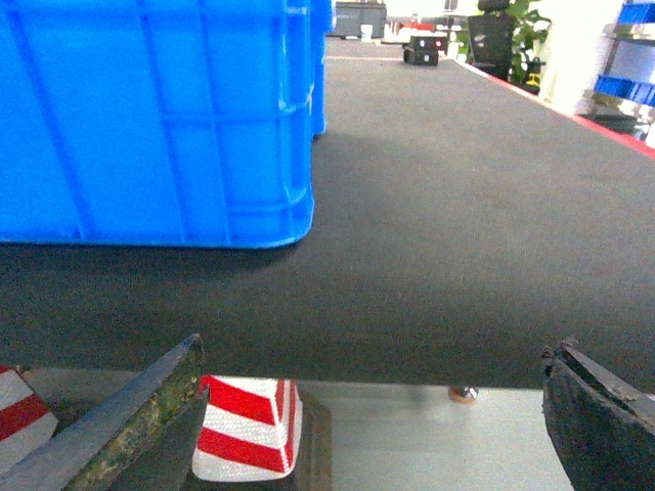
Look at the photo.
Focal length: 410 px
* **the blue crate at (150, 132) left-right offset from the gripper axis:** 11.3 cm left.
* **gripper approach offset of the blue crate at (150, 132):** 15.1 cm.
